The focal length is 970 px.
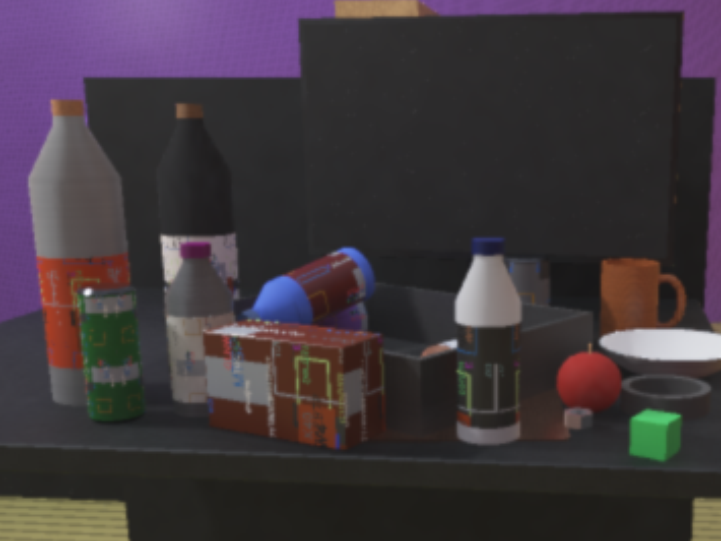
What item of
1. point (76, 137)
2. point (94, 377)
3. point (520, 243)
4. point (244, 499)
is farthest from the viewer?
point (244, 499)

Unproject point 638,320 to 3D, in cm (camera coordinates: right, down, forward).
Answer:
(36.4, 6.3, 123.5)

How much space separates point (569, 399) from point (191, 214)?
529mm

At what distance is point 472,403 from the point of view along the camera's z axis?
87.5 centimetres

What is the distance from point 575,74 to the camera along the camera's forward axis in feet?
4.377

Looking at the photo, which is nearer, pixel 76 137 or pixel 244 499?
pixel 76 137

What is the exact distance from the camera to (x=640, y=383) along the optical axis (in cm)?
100.5

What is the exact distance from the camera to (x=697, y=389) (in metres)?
0.977

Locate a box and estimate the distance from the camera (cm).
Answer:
(295, 383), 89.8 cm

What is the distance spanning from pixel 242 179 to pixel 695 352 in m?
0.901

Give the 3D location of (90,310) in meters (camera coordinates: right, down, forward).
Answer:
(-0.253, 0.040, 0.978)

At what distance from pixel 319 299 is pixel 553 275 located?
639mm

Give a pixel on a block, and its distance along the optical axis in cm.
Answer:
(654, 436), 81.7 cm

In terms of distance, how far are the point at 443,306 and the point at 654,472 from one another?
1.621ft

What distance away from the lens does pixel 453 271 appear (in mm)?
1696

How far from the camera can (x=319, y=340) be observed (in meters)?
0.894

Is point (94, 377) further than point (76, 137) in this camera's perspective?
No

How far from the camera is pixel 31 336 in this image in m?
1.435

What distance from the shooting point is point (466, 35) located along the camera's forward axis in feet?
4.538

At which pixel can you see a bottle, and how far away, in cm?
(488, 348), 86.2 cm
